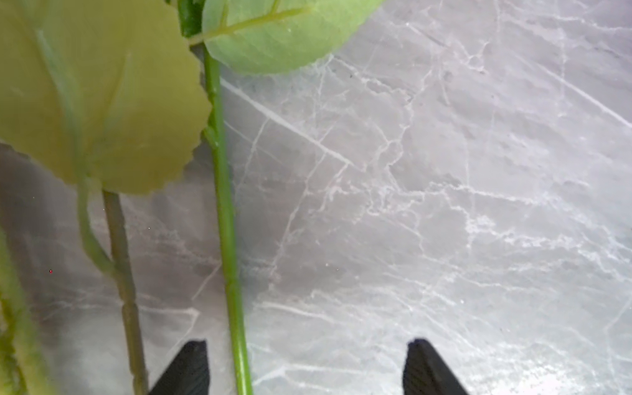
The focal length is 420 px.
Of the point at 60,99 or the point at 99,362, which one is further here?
the point at 99,362

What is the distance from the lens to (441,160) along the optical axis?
14.9cm

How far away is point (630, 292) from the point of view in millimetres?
158

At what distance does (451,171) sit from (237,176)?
0.247 ft

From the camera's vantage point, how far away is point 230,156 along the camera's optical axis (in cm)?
14.3

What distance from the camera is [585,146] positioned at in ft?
0.502

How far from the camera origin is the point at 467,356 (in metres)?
0.155

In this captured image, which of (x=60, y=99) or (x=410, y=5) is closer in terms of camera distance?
(x=60, y=99)

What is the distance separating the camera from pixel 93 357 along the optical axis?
5.72 inches

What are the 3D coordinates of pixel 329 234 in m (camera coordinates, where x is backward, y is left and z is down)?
(-0.148, -0.004, 0.011)

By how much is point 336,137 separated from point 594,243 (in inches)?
3.92

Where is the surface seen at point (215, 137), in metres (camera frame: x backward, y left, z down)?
(-0.134, 0.033, -0.019)

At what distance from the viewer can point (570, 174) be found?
0.503 feet

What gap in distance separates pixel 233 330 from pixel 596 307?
127mm

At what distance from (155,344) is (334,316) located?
0.197 ft

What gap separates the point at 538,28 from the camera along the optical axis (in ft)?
0.486

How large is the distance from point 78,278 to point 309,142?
8.7cm

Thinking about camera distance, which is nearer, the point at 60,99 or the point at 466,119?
the point at 60,99

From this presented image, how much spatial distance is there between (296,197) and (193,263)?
4.0 cm

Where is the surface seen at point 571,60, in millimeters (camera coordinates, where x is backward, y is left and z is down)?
(-150, -94, -48)

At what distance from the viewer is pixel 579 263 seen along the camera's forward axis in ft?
0.512
